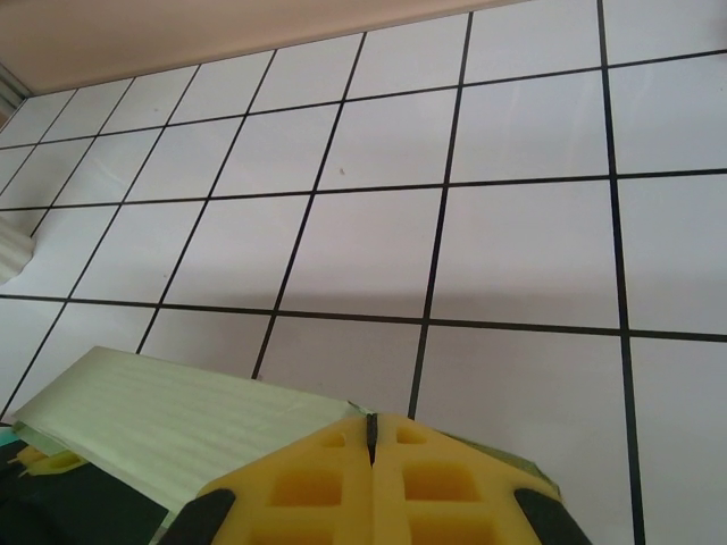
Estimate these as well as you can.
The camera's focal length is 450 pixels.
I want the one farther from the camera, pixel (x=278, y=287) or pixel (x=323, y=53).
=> pixel (x=323, y=53)
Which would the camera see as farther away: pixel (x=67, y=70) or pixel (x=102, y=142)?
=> pixel (x=67, y=70)
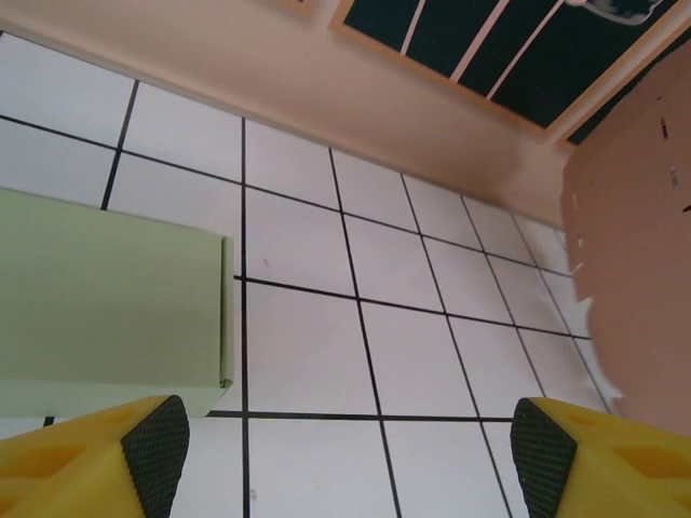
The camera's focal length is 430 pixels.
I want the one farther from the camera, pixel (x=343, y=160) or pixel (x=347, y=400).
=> pixel (x=343, y=160)
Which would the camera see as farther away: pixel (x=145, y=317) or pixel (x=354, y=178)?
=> pixel (x=354, y=178)
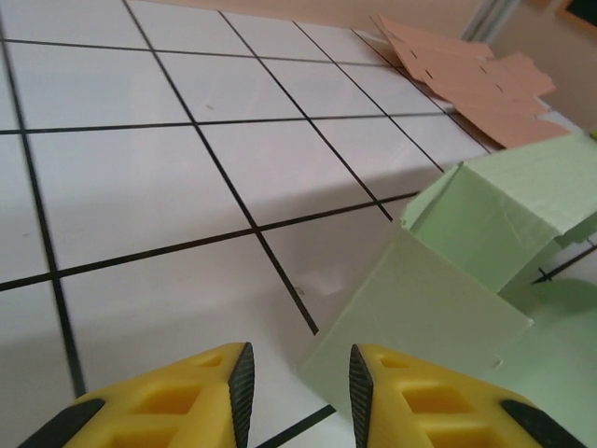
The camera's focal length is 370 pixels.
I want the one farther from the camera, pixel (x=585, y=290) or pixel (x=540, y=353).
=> pixel (x=585, y=290)
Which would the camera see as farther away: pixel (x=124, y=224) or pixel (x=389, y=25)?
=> pixel (x=389, y=25)
